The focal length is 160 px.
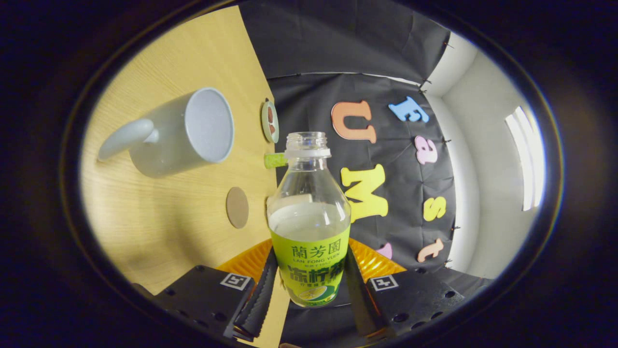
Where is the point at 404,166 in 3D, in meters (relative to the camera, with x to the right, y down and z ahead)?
(0.579, -0.079, 0.863)

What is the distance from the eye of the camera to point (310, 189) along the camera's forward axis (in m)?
0.10

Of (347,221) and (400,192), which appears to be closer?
(347,221)

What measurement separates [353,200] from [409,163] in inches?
18.77

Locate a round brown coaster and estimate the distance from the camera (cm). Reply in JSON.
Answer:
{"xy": [237, 207], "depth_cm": 35.2}

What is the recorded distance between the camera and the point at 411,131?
2.932 ft

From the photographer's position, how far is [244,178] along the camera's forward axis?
42.5 centimetres

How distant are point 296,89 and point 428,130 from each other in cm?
104.7

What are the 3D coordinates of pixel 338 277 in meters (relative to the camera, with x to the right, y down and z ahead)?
(0.022, 0.102, 0.108)

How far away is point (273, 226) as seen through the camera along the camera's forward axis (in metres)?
0.10

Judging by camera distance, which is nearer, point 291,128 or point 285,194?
point 285,194

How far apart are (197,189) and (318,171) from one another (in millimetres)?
232

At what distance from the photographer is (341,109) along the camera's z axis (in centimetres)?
86.7

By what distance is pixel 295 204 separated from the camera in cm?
9.7

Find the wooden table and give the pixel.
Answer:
(159,227)

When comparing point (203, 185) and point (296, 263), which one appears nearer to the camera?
point (296, 263)

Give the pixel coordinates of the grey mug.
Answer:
[181,130]

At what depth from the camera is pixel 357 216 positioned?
81.3 cm

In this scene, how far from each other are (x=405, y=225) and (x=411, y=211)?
0.349ft

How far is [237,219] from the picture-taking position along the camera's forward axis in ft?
1.10
